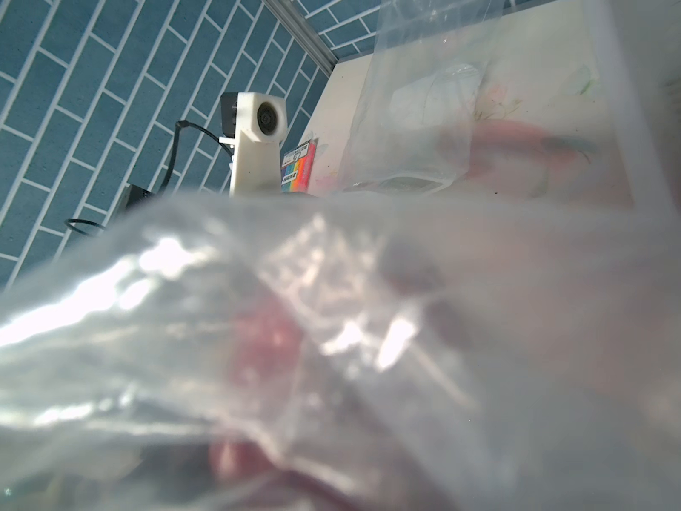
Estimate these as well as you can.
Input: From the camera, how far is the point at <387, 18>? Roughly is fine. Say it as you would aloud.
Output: Twenty inches.
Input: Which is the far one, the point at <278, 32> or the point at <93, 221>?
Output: The point at <278, 32>.
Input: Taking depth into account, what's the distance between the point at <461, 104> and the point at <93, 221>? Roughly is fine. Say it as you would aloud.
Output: Twenty-six inches.
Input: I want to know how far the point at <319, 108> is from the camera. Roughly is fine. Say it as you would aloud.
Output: Twenty-six inches.
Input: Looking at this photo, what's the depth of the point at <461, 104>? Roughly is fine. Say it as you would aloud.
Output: Sixteen inches.
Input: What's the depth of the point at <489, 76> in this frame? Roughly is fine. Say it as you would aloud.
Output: Fifteen inches.
